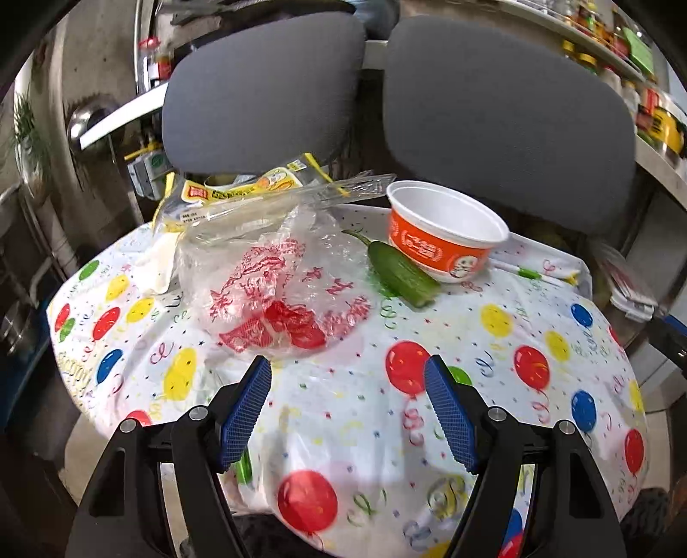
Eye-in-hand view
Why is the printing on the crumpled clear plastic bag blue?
The printing on the crumpled clear plastic bag is red, not blue.

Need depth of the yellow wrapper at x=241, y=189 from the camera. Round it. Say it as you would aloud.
Ten inches

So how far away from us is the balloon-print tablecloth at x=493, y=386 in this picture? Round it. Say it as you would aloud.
Seven inches

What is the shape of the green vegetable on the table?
It is elongated and rounded, with a thin, curved stem at one end.

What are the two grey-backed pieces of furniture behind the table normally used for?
They are chairs, which are normally used for sitting.

